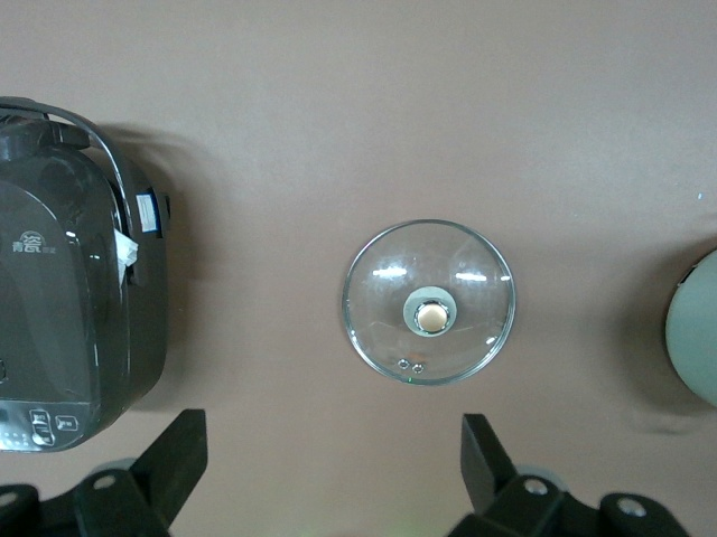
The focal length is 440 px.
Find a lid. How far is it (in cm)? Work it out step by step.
Location: (429, 290)
Edges: (343, 302), (514, 302)
Apparent size = 514 − 343 = 171 px
True size ≈ 23.8 cm
Distance = focal length × true size ÷ apparent size = 440 × 23.8 ÷ 171 = 61.2 cm
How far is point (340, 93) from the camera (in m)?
0.565
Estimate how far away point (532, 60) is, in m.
0.547
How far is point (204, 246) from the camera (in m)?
0.611
